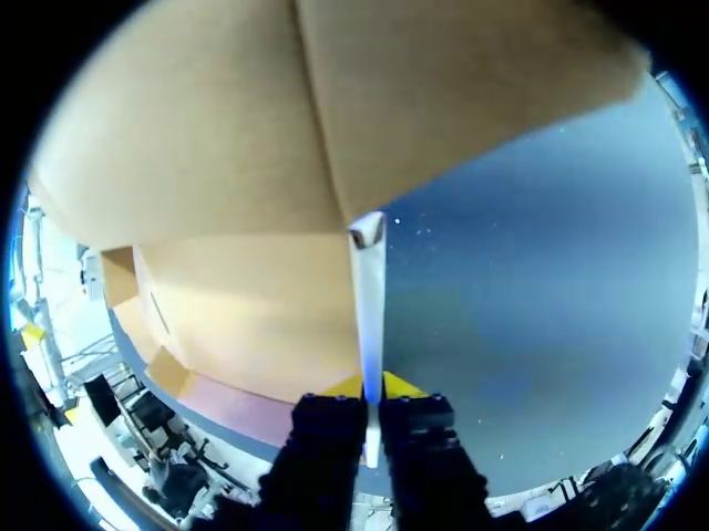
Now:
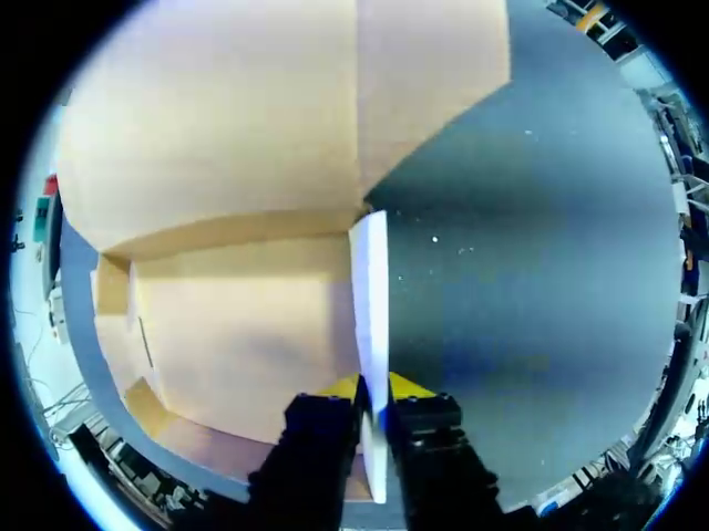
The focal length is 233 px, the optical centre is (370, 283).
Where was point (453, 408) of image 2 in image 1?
on the gripper
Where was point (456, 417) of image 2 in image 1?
on the gripper
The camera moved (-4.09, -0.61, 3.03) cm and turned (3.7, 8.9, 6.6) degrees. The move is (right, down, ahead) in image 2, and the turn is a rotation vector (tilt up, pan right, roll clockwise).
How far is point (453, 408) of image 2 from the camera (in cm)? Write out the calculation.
Same point in image 1: it moves with the camera, so can't triangulate
Depth by eye ~ 7.0 cm
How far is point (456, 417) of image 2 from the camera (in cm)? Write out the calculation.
Same point in image 1: it moves with the camera, so can't triangulate
Depth by eye ~ 6.6 cm
